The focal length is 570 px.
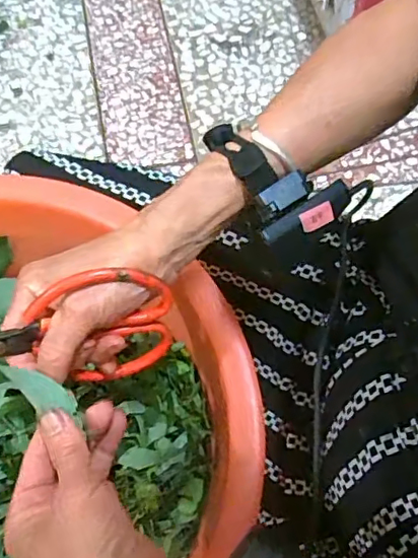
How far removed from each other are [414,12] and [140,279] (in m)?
0.220

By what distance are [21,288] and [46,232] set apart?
150 millimetres

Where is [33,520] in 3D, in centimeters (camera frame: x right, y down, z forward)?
(-8.5, 11.9, 27.9)

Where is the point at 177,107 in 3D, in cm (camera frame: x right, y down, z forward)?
(-5.8, -31.7, 107.0)

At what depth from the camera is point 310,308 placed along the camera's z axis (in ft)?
1.463

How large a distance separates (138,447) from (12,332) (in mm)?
139

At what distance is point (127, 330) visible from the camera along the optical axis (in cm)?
34.3

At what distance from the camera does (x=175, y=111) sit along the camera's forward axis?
1.065 meters

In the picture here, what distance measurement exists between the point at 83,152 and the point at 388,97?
0.759m

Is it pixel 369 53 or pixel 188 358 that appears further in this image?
pixel 188 358

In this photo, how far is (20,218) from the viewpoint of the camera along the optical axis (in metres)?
0.466

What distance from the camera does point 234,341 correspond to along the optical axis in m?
0.395

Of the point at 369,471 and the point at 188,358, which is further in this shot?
the point at 188,358

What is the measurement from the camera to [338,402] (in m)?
0.367

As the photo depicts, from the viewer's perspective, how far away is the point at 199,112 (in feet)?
3.497

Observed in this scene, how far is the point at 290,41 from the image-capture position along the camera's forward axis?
1.138 metres

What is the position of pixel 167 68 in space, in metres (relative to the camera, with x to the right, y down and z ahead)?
(-0.077, -0.402, 1.109)

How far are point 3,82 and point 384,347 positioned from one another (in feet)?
3.201

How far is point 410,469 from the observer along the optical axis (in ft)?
1.016

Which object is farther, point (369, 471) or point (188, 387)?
point (188, 387)

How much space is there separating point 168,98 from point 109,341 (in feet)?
2.718
